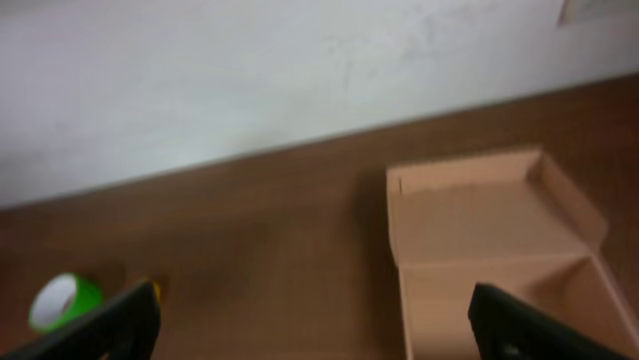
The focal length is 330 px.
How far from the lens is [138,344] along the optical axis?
0.084m

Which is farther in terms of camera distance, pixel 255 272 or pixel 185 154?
pixel 185 154

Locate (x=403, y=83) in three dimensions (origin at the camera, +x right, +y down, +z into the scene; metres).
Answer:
(0.152, -0.166, 0.562)

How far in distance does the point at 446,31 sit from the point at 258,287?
0.489m

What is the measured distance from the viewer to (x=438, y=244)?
0.375 m

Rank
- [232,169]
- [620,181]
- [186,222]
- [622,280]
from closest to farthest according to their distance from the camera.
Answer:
[622,280] < [620,181] < [186,222] < [232,169]

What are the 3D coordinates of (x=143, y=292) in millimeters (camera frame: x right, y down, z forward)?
(-47, 31, 86)

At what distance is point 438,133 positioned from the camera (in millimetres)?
581

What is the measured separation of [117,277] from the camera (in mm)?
587

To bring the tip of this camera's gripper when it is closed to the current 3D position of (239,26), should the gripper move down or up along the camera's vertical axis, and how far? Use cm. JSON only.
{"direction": "up", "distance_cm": 26.0}

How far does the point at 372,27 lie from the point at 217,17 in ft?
0.753

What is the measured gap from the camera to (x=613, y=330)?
305 mm

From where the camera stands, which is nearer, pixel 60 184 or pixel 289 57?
pixel 289 57

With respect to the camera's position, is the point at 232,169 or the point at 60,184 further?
the point at 60,184

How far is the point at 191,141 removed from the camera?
0.656 m

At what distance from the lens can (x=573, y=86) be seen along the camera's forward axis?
56.1cm

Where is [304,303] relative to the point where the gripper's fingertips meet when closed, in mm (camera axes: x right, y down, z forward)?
(-18, 145, 372)

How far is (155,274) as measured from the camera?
1.866 feet

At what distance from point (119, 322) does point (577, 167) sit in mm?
589

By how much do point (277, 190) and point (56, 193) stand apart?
0.584 metres

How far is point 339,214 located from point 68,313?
0.462 m

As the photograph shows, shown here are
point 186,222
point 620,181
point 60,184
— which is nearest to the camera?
point 620,181

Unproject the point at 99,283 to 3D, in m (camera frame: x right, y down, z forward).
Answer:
(-0.399, 0.192, 0.589)

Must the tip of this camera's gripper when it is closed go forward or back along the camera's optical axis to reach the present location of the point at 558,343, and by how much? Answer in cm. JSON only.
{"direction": "back", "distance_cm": 3.3}

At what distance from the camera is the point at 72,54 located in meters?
0.502

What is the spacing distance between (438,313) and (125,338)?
0.412 metres

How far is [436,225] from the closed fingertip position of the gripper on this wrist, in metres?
0.339
